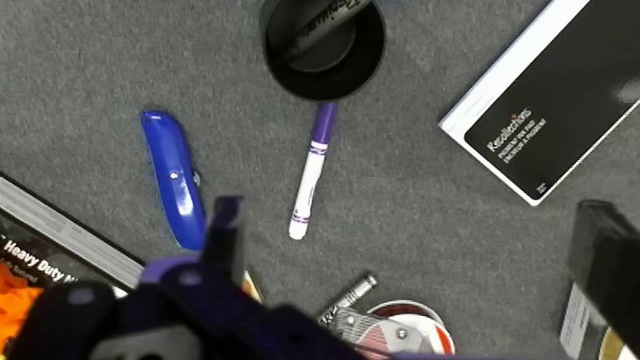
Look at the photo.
1. Pixel (484, 130) or pixel (583, 224), farther from camera?
A. pixel (583, 224) B. pixel (484, 130)
B.
2. distance pixel (563, 229) and pixel (23, 243)
A. 48.7 cm B. 25.8 cm
A.
3. Quick one: depth of pixel (125, 313)?
A. 7.7 cm B. 11.1 cm
B.
4. Pixel (470, 182) is how far from the camera?
A. 111.3 cm B. 56.9 cm C. 425.1 cm D. 217.5 cm
B.
